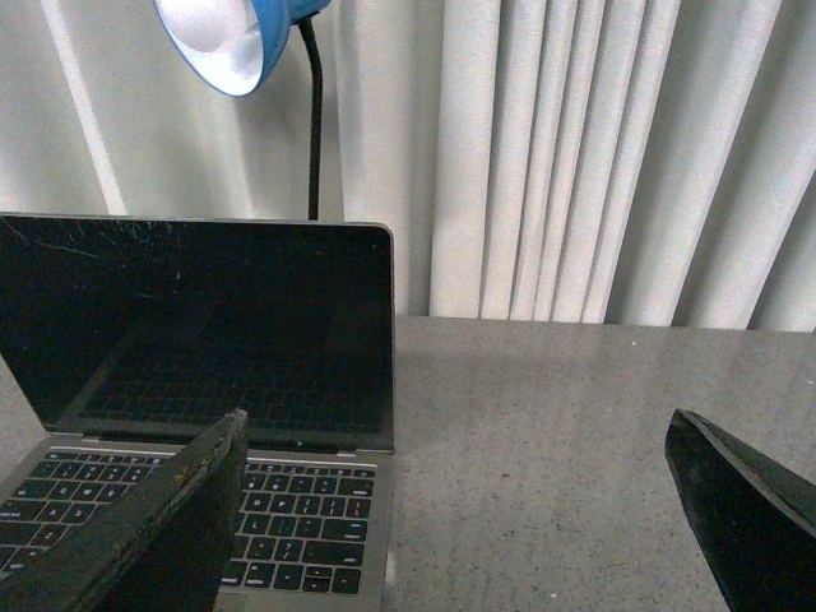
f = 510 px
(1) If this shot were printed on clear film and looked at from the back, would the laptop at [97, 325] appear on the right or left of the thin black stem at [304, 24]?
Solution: right
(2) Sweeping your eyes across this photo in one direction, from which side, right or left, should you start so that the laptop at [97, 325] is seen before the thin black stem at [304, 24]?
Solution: left
